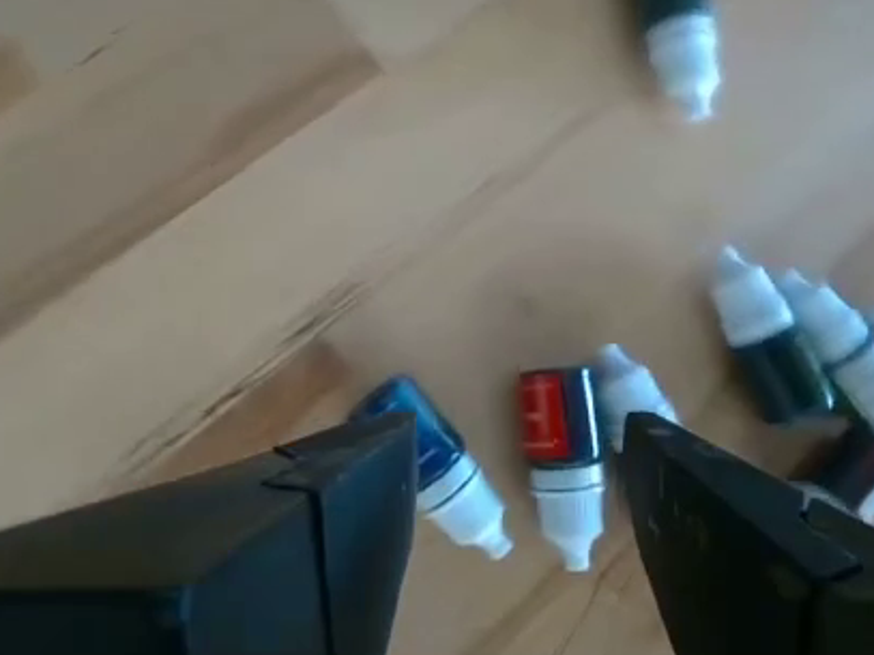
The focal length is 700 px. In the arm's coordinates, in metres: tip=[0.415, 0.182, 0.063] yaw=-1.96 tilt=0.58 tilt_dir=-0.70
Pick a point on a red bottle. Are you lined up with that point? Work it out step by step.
Red bottle: at (563, 432)
Spot straight below the gripper: (462, 442)
Error right in the picture: about 0.024 m
Error up in the picture: about 0.003 m
Picture right, in the arm's axes = (cos(yaw), sin(yaw)) = (cos(-1.96), sin(-1.96)) = (-0.379, -0.925)
Picture up, in the arm's axes = (-sin(yaw), cos(yaw)) = (0.925, -0.379)
Move = error right * picture right + error up * picture up = 0.024 * (-0.379, -0.925) + 0.003 * (0.925, -0.379) = (-0.006, -0.023) m
Goal = tip + move = (0.415, 0.182) + (-0.006, -0.023) = (0.409, 0.159) m
Distance to move = sqrt((-0.006)^2 + (-0.023)^2) = 0.024 m
Lined up (within 0.02 m)? 0.024 >= 0.02, so no
